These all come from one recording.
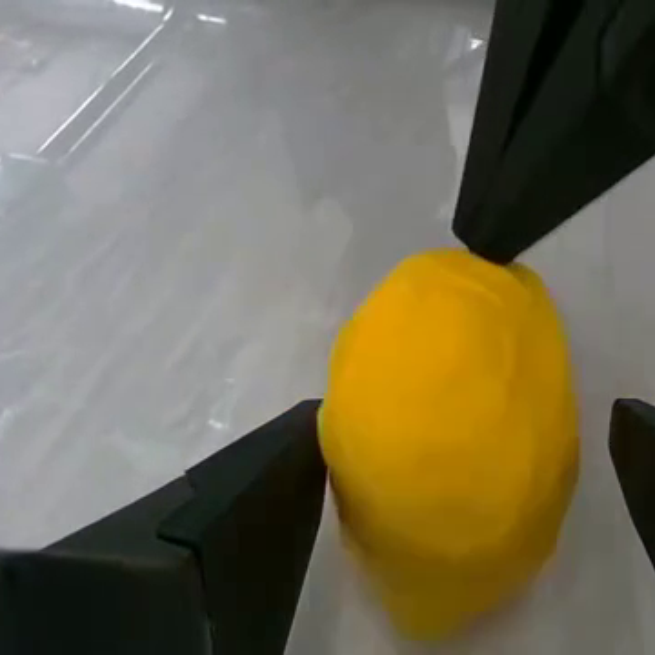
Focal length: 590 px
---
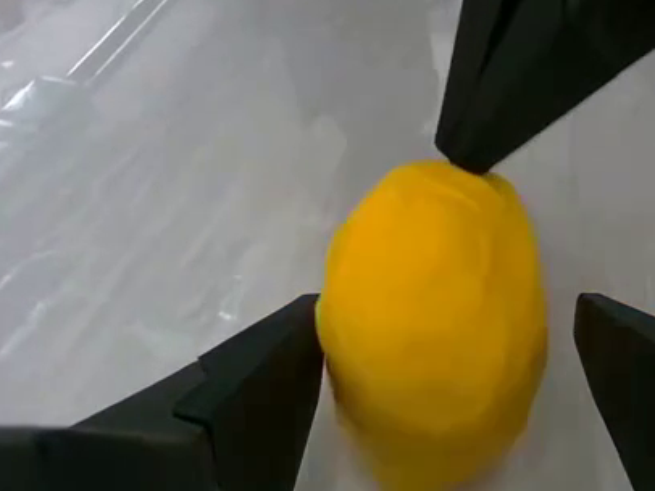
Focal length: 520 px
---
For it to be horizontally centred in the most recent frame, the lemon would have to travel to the left.
